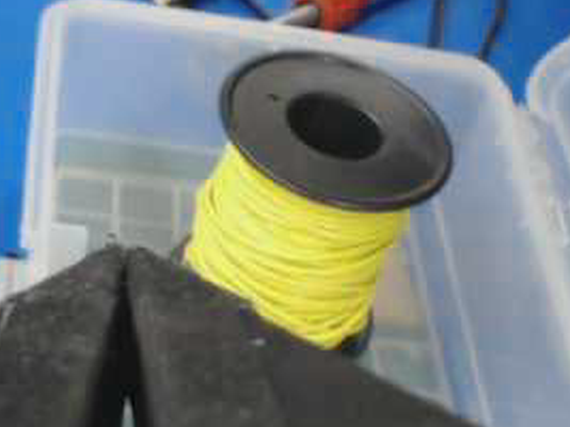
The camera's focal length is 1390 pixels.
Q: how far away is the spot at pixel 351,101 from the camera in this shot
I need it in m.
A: Around 0.448m.
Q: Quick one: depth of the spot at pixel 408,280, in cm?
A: That's 53.1cm.
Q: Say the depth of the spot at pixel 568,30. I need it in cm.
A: Approximately 70.7cm.
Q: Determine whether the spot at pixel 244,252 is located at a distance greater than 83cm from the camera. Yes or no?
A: No.
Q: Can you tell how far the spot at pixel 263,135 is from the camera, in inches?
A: Depth: 16.6in.
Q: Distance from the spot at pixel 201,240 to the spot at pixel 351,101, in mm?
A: The distance is about 65mm.
